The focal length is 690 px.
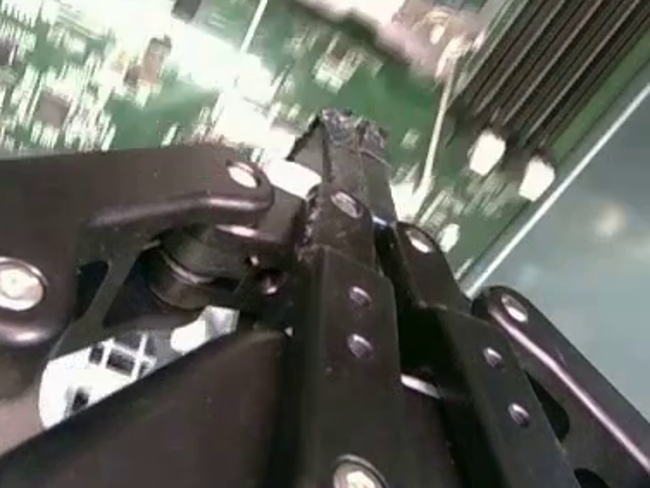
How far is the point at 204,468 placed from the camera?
6.5 centimetres

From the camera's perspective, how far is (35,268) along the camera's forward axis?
0.236ft

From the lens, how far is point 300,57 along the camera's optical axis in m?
0.215

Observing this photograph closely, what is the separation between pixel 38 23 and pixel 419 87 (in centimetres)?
12.3

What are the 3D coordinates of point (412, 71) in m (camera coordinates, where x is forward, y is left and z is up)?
(0.220, -0.028, 0.056)

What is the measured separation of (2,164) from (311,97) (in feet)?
0.492

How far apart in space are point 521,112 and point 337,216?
129 mm

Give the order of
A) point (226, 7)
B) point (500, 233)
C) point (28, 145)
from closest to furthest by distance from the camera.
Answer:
point (226, 7) → point (28, 145) → point (500, 233)

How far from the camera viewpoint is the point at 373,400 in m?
0.076

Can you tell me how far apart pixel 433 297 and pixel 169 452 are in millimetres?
58

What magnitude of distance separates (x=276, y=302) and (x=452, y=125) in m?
0.146

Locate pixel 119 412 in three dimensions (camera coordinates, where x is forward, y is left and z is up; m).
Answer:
(0.066, 0.020, -0.016)

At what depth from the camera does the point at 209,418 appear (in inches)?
2.77

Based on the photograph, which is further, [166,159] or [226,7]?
[226,7]

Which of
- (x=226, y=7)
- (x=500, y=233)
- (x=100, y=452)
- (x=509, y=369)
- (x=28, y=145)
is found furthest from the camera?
(x=500, y=233)

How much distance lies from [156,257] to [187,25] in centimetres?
12.3

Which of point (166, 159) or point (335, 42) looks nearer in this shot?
point (166, 159)

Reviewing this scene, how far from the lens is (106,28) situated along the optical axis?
20.7cm

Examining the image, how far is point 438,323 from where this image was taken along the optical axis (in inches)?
3.97

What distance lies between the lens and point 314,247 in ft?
0.342

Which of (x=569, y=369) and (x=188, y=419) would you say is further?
(x=569, y=369)

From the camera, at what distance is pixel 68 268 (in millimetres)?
75

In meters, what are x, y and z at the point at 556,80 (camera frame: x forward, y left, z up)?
(0.220, -0.074, 0.053)
